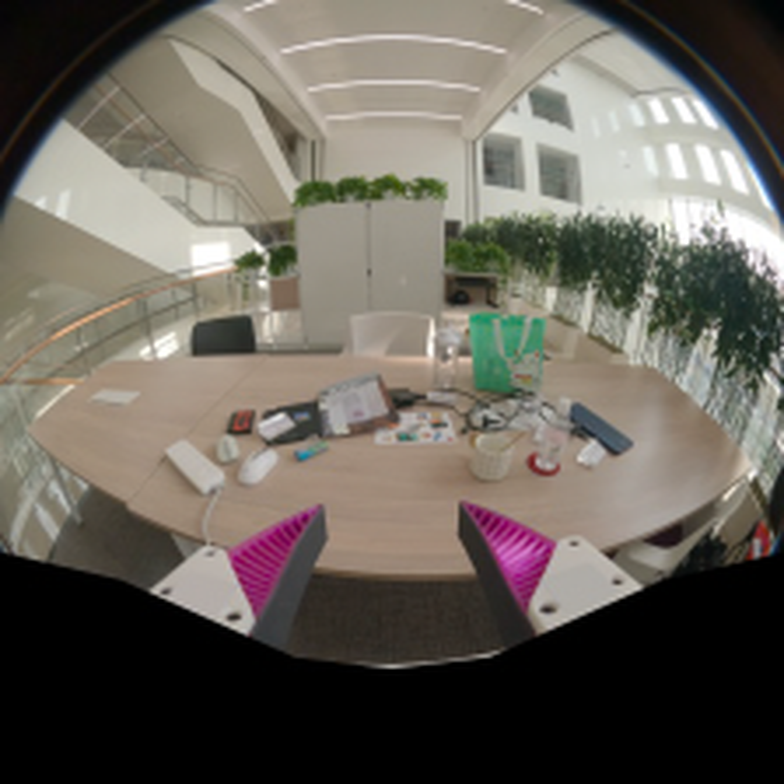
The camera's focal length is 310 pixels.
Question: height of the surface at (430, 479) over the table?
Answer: 0.000m

